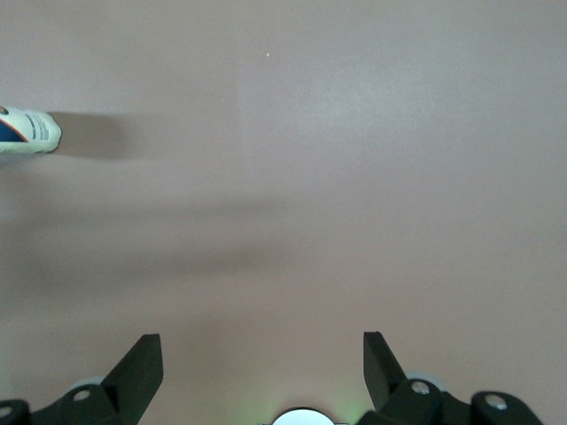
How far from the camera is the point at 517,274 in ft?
2.06

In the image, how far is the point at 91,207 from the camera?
63.0 centimetres

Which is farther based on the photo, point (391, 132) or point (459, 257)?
point (459, 257)

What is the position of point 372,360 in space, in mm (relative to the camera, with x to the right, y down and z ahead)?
(34, 58, 135)

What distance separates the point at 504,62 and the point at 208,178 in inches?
21.02

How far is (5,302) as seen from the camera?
0.67m

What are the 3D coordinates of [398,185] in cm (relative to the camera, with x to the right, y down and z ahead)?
(19.9, -5.0, 60.4)

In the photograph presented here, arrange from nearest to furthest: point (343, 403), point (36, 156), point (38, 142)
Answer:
point (38, 142)
point (36, 156)
point (343, 403)

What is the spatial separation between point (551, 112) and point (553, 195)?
141 millimetres

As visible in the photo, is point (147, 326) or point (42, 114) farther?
point (147, 326)

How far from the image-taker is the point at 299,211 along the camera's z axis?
62.0 cm

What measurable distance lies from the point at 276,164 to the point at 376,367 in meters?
0.50

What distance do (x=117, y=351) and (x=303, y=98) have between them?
0.61 metres

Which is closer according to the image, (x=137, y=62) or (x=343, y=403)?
(x=137, y=62)

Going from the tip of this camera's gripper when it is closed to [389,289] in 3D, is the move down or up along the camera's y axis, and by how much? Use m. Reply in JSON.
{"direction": "down", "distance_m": 0.081}

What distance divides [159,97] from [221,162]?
15.2 cm

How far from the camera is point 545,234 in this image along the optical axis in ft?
2.00

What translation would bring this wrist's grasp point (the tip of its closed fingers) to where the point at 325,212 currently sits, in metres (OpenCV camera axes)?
(0.083, -0.061, 0.455)

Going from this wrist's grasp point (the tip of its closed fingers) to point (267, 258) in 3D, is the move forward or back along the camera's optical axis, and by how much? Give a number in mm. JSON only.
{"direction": "forward", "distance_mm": 475}

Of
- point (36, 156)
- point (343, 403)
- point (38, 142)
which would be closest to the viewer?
point (38, 142)

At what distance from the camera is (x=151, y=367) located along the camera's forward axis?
0.14 metres

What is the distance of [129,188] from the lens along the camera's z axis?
62.1 centimetres

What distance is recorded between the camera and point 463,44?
55.5cm

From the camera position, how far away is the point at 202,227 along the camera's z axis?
0.63m

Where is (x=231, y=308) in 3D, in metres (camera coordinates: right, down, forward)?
(-0.104, 0.183, 0.661)

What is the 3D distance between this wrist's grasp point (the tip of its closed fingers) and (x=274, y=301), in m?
0.50

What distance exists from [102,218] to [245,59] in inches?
15.26
